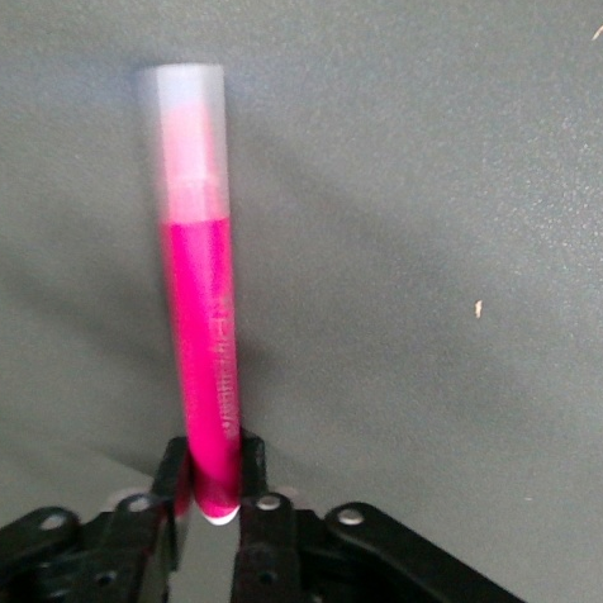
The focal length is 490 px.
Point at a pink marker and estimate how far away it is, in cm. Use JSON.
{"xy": [186, 95], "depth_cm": 11.3}
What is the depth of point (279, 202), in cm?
12.9
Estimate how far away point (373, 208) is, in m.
0.13
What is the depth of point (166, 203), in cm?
13.0
